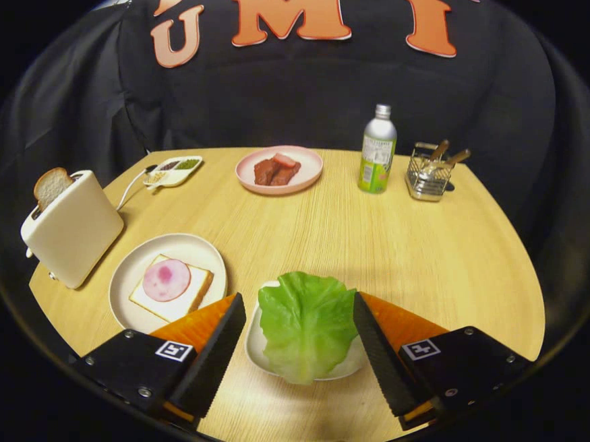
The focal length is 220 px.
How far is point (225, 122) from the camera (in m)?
0.728
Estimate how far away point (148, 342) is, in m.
0.060
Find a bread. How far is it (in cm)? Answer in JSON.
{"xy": [170, 309], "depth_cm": 21.0}
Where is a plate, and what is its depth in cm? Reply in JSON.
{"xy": [299, 153], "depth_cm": 57.1}
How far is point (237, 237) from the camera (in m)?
0.349
